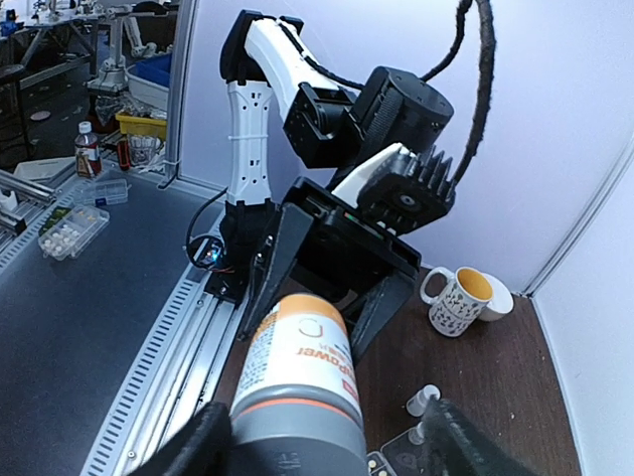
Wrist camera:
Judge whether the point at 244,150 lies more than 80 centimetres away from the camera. no
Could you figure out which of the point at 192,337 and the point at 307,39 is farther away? the point at 307,39
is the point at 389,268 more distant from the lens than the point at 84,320 no
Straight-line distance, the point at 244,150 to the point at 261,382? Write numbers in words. forty-four centimetres
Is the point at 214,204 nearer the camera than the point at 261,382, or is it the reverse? the point at 261,382
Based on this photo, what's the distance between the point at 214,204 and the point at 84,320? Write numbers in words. thirty-nine centimetres
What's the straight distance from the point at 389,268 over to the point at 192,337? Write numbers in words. forty centimetres
